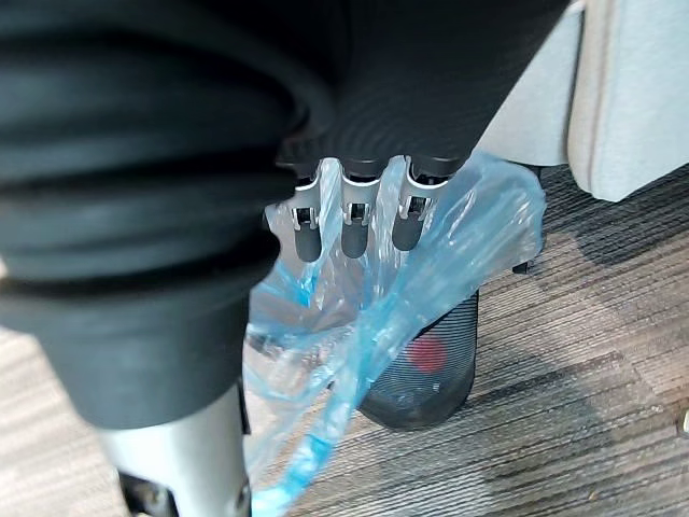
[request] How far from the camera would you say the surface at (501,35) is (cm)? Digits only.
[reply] 5
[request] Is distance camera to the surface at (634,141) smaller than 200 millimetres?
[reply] Nope
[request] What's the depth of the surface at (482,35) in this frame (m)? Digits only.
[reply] 0.05
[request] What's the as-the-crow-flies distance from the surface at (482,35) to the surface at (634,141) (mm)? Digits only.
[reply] 341
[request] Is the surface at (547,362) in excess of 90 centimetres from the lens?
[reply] Nope
